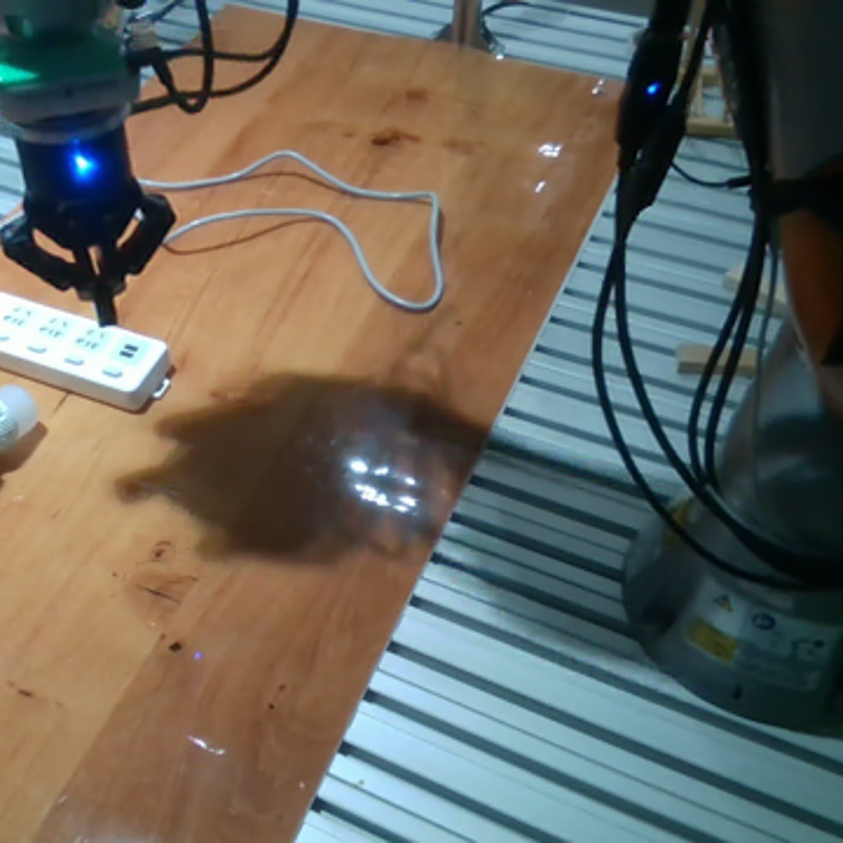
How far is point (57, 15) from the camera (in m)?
0.62
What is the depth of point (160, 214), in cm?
77.9
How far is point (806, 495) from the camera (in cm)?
65.8
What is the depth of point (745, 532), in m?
0.69
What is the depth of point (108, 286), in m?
0.81
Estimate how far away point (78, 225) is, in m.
0.76
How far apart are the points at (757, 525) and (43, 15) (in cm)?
53.2
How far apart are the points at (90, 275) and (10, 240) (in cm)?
6.3
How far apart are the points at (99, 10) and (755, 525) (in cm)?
51.4
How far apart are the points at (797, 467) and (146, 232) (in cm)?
46.9
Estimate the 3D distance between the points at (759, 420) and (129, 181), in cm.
45.0
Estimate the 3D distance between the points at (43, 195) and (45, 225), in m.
0.04
